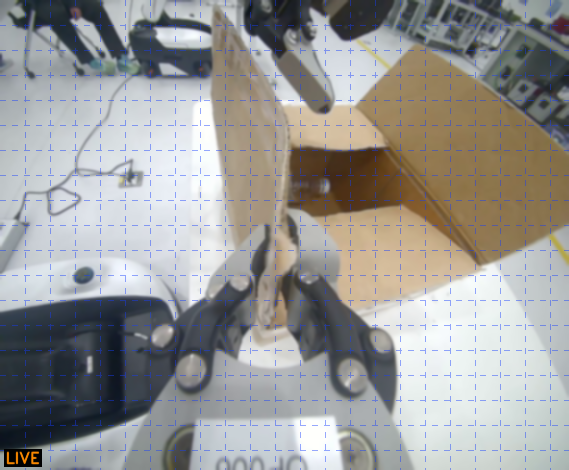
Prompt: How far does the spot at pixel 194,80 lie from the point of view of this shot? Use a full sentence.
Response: The camera sees the spot at pixel 194,80 at a depth of 181.0 cm.

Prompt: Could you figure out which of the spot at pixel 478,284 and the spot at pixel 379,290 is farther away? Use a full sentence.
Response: From the camera's viewpoint, the farther of the spot at pixel 478,284 and the spot at pixel 379,290 is the spot at pixel 478,284.

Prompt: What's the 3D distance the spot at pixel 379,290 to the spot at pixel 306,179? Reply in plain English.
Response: Straight-line distance, the spot at pixel 379,290 to the spot at pixel 306,179: 25.3 cm.

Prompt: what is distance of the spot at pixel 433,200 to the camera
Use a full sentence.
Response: As far as I can tell, the spot at pixel 433,200 is 25.2 cm from the camera.

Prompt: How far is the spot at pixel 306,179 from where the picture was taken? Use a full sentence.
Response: The estimated depth of the spot at pixel 306,179 from the camera is 38.9 cm.

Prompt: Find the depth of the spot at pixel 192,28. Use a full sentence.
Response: Measured from the camera, the spot at pixel 192,28 is 165.9 cm away.

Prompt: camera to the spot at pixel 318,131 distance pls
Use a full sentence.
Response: In this image, the depth of the spot at pixel 318,131 is roughly 28.8 cm.

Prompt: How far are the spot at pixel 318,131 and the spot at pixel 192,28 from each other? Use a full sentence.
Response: The actual distance between the spot at pixel 318,131 and the spot at pixel 192,28 is close to 219.6 cm.

